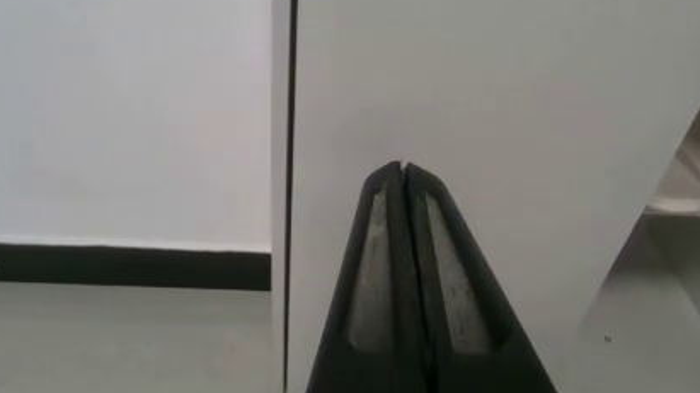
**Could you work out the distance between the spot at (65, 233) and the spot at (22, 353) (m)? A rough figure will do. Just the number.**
0.15

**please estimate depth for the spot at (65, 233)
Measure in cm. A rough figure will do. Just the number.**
72

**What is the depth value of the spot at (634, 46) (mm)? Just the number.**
290

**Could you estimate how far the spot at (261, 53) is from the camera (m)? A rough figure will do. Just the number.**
0.58

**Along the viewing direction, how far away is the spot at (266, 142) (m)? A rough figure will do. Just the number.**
0.65

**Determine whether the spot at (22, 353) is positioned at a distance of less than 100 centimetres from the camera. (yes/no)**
yes

